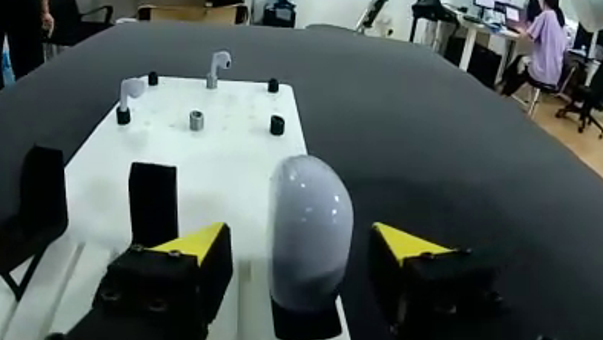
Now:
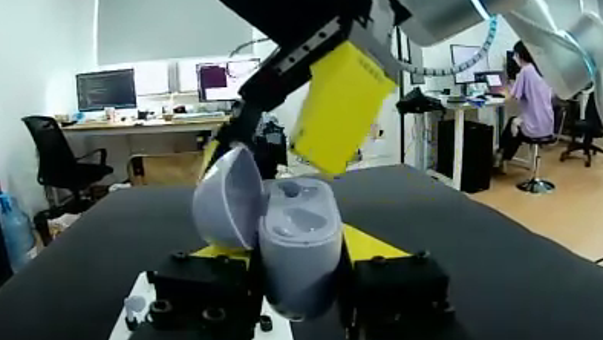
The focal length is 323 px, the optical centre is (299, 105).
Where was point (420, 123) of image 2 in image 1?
[431, 32]
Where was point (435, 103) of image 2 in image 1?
[451, 16]
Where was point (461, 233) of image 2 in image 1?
[475, 105]
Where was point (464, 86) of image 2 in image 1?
[482, 10]
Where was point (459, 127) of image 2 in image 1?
[469, 46]
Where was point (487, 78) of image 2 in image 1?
[506, 10]
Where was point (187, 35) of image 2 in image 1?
out of view
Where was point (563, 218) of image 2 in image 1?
hidden
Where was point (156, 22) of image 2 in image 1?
out of view
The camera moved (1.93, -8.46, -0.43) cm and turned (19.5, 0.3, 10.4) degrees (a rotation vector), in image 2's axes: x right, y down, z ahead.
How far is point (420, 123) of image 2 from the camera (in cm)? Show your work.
Same point in image 1: (431, 32)
Lens distortion: too large to triangulate
Depth ~ 274.8 cm
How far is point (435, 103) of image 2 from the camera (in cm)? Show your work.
Same point in image 1: (451, 16)
Lens distortion: too large to triangulate
Depth ~ 220.3 cm
